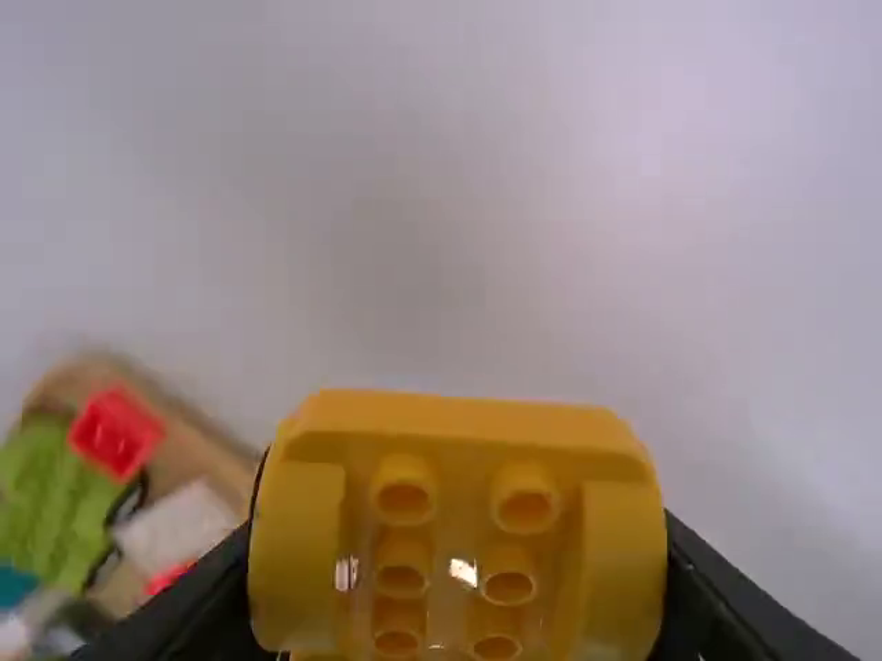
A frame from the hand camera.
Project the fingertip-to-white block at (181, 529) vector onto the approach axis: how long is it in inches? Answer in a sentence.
The fingertips would come level with the white block at (181, 529) after a forward move of 5.0 inches.
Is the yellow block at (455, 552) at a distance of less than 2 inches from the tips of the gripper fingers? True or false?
true
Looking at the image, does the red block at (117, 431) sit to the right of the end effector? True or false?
false
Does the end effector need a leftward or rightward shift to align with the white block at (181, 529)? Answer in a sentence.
To line up with the white block at (181, 529), the gripper must shift left.
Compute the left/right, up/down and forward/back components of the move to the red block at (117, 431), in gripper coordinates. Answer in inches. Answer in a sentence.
The TCP reaches the red block at (117, 431) after a tool-frame translation of 6.0 inches left, 2.8 inches down and 5.0 inches forward.
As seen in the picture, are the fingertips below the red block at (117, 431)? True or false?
True.
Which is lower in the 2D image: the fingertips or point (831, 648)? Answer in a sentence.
Point (831, 648) is lower in the 2D image.
